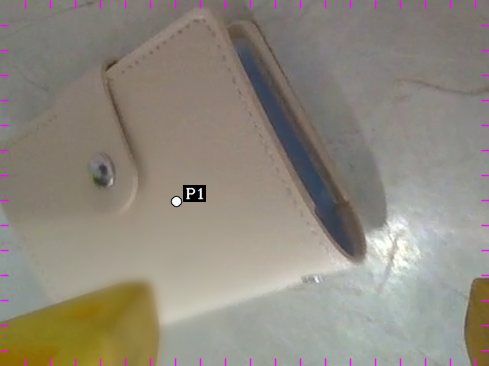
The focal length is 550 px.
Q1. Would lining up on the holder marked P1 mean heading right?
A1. No

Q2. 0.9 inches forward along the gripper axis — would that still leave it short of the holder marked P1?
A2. Yes

